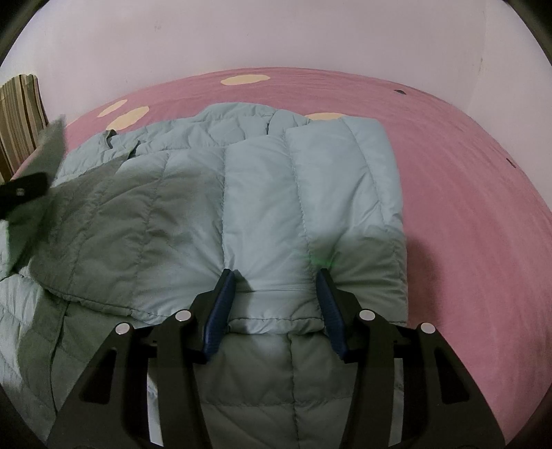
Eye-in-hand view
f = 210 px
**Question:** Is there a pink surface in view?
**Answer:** Yes, there is a pink surface in view.

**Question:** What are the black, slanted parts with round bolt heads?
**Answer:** They appear to be the gripper's fingers.

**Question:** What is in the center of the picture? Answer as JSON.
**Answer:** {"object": "folded pale teal quilted fabric item"}

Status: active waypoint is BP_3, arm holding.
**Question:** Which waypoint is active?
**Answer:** Waypoint BP_3

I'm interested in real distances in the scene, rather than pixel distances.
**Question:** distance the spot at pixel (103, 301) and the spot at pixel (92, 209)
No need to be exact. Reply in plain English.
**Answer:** Just about 7 centimeters.

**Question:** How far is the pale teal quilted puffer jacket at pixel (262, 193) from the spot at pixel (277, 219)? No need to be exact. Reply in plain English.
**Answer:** Estimated: 2 centimeters.

